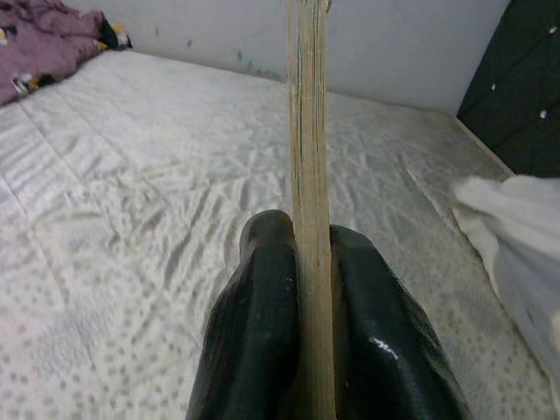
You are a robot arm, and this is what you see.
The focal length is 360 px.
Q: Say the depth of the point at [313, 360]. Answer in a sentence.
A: The point at [313, 360] lies at roughly 6.6 cm from the camera.
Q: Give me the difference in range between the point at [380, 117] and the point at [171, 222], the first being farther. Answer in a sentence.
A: The depth offset of the point at [380, 117] relative to the point at [171, 222] is 63.1 cm.
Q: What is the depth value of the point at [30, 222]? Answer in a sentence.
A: The estimated depth of the point at [30, 222] from the camera is 50.9 cm.
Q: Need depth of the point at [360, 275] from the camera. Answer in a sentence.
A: The camera is separated from the point at [360, 275] by 6.7 cm.
